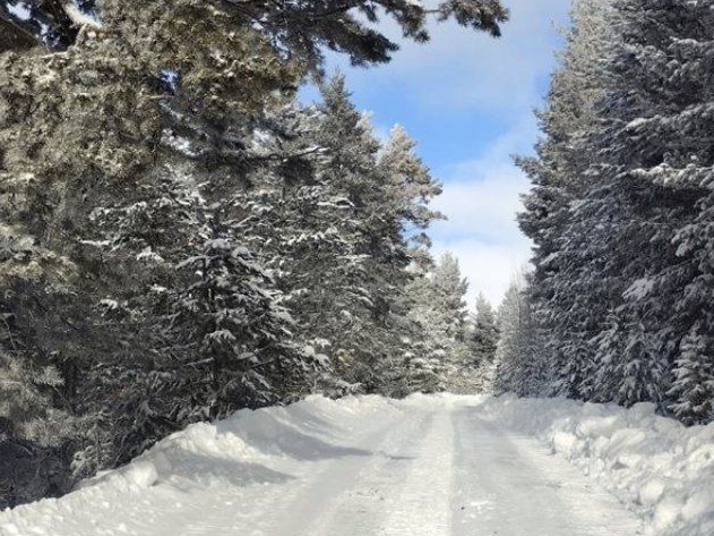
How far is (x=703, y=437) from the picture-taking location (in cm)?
1069

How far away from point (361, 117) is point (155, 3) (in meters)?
28.4

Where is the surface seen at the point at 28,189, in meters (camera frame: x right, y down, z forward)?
(-2.72, -0.66, 7.17)

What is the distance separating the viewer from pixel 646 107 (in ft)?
58.5

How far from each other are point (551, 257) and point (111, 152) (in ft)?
69.9

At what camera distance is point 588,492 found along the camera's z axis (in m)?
10.5

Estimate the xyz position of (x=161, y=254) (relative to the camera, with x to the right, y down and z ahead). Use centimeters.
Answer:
(-403, -30, 1767)

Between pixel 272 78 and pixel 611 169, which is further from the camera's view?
pixel 611 169

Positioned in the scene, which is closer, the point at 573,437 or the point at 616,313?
the point at 573,437

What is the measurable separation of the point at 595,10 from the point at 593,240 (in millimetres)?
23357

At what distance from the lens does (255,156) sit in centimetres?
1031

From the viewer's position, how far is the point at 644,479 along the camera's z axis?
10.1 meters

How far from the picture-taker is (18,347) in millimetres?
10199

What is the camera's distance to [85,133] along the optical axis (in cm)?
692

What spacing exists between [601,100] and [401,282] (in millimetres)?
19844

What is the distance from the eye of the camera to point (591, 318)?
2451cm

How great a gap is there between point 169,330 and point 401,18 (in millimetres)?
11330

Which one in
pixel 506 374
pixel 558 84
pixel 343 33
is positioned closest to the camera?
pixel 343 33

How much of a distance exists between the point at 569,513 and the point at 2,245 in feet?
20.6

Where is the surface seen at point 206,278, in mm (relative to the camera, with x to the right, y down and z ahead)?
(-3271, 211, 18645)

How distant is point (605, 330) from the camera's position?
23.8 metres

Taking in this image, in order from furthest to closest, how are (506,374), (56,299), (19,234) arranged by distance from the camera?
(506,374) → (56,299) → (19,234)

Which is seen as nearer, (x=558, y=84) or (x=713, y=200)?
(x=713, y=200)
